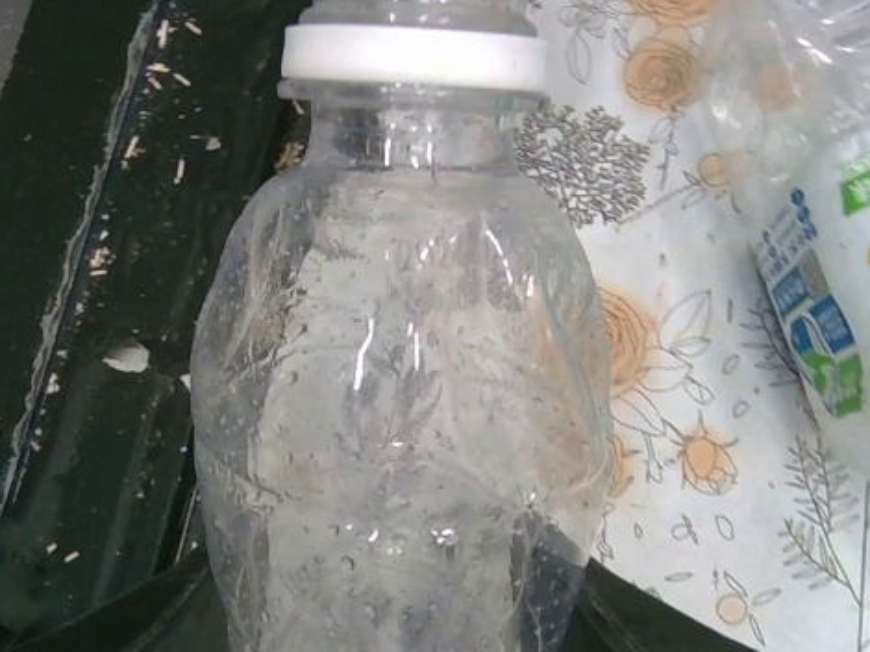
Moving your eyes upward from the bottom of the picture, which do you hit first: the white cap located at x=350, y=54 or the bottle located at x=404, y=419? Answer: the bottle
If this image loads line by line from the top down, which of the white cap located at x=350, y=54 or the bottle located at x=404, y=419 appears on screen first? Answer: the white cap
